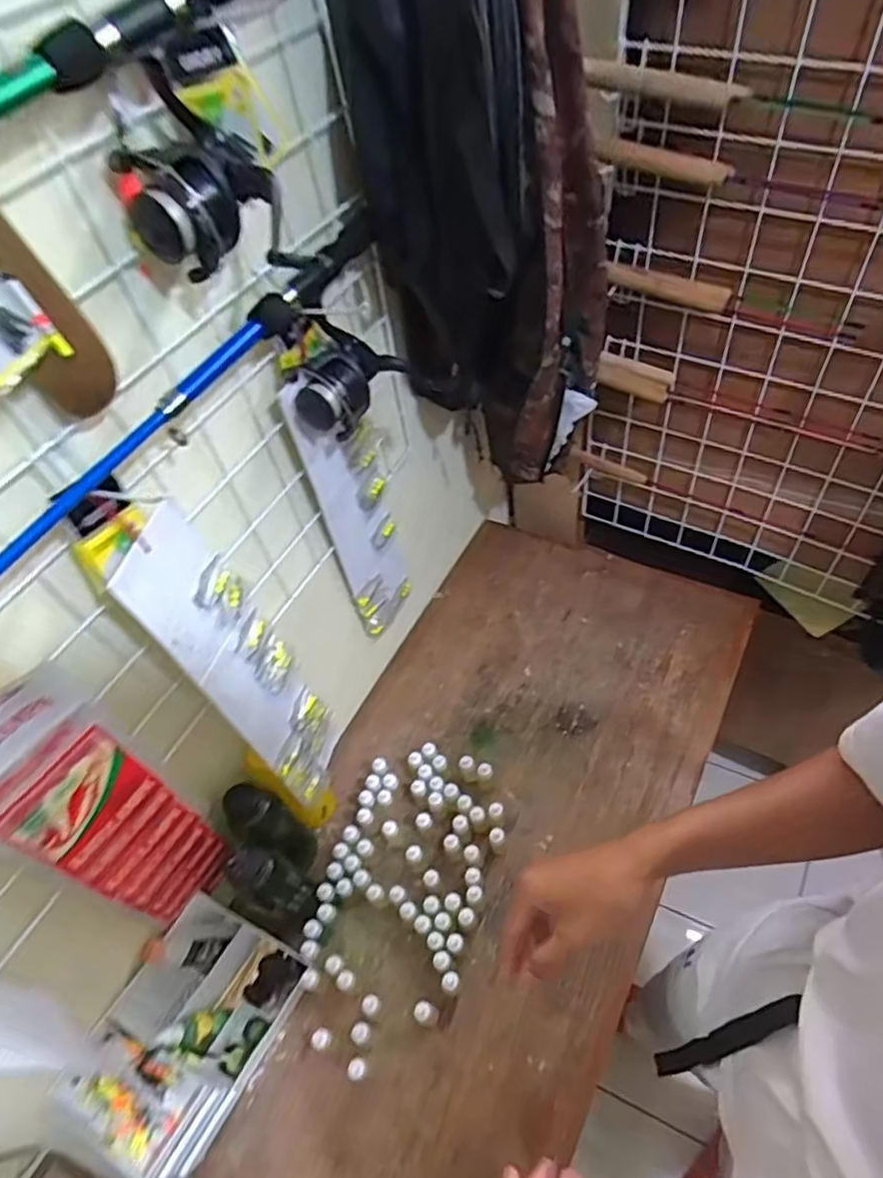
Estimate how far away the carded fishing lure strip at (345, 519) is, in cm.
76.2
